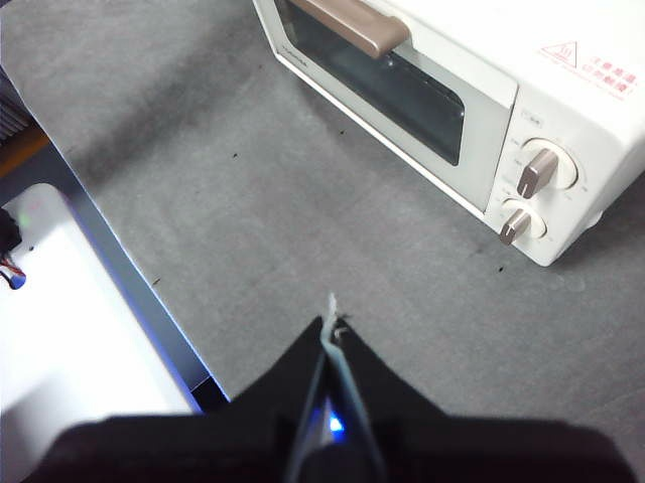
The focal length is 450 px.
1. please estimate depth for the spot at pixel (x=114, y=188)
about 51.4 centimeters
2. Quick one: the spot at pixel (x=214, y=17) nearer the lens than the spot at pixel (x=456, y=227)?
no
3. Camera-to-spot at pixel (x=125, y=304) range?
about 45.8 centimeters
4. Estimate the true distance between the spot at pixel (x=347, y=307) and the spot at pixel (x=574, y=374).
about 19.2 centimeters
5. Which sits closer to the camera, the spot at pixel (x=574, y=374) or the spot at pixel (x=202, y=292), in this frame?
the spot at pixel (x=574, y=374)
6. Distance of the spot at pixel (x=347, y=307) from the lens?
about 41.6 centimeters
